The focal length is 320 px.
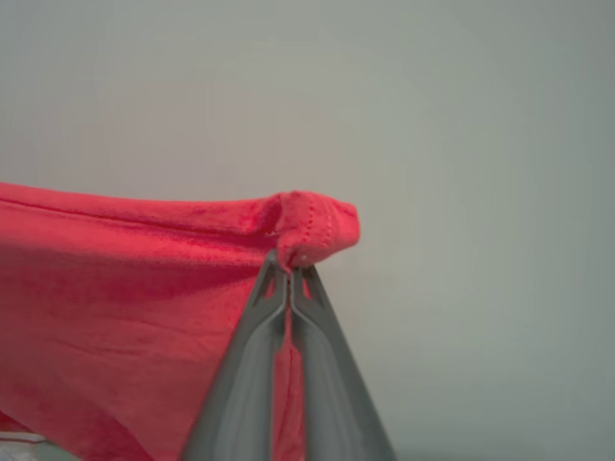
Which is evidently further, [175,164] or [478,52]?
[175,164]

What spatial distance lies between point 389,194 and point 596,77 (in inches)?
5.24

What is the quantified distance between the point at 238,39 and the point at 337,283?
19.0 centimetres

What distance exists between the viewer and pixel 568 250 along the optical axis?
0.238 metres

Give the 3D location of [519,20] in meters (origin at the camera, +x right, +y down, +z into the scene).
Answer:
(0.117, -0.116, 0.178)

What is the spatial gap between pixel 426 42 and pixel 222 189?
0.528 ft

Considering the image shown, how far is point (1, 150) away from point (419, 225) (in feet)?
1.108

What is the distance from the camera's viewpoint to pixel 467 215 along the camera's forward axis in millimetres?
231

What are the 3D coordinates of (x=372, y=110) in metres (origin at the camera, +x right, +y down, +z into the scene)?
(0.041, -0.076, 0.203)

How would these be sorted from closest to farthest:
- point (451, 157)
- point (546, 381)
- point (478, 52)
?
point (478, 52), point (451, 157), point (546, 381)

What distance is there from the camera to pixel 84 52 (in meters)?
0.194

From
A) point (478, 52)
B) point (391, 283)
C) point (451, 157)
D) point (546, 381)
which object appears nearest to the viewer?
point (478, 52)

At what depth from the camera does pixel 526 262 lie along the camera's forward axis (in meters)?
0.245

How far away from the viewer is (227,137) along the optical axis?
21.5 centimetres

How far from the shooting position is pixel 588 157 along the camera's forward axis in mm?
209

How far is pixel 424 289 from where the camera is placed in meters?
0.261

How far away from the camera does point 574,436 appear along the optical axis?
34.9 centimetres

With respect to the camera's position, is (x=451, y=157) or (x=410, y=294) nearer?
(x=451, y=157)

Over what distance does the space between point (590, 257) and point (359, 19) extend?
0.232 metres

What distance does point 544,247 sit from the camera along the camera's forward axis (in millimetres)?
238

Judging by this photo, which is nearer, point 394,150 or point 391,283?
point 394,150

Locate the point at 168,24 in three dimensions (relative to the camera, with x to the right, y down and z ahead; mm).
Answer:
(-87, -129, 185)
